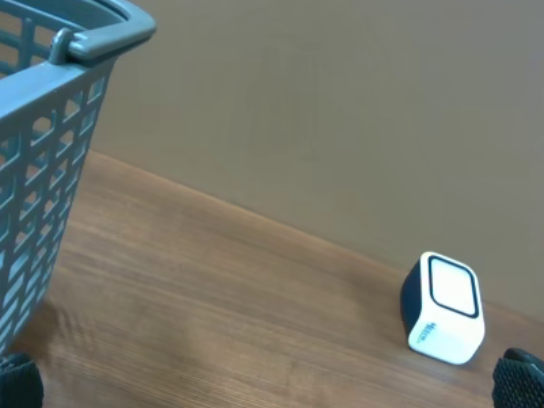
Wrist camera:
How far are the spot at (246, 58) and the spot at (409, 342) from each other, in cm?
43.1 cm
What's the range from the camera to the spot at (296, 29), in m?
0.582 m
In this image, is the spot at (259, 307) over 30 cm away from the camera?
yes
